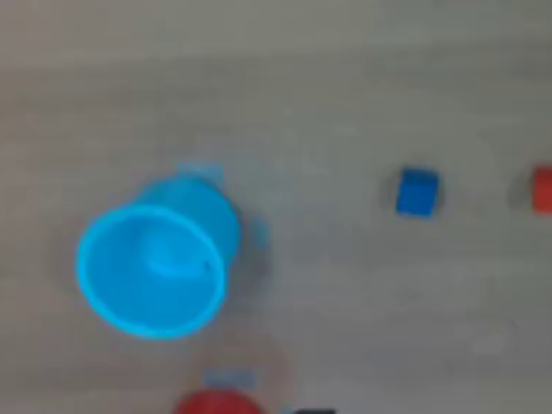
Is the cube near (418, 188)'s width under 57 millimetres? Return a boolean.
True

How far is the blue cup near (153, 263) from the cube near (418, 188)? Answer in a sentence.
I get 214 millimetres.

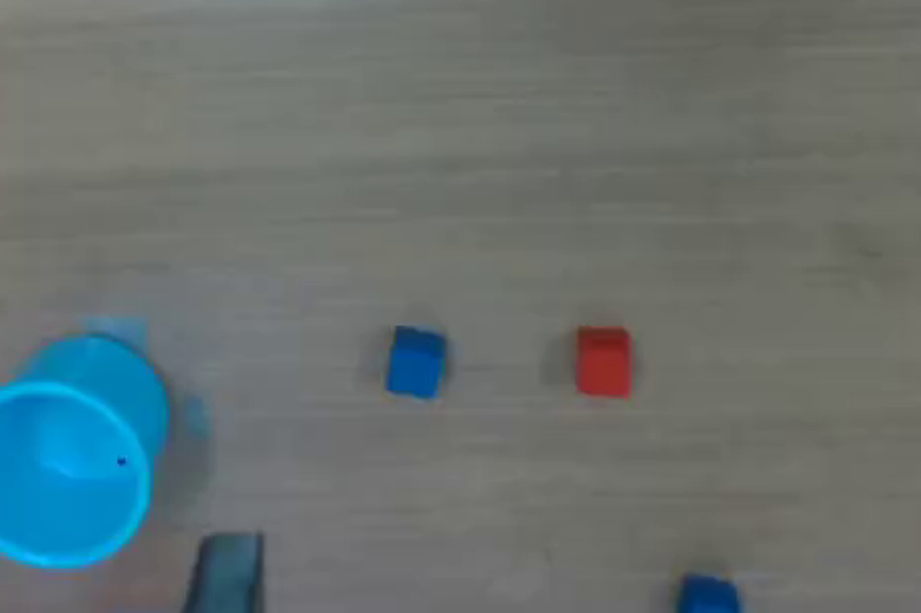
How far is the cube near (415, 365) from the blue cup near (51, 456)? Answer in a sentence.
I get 211 millimetres.

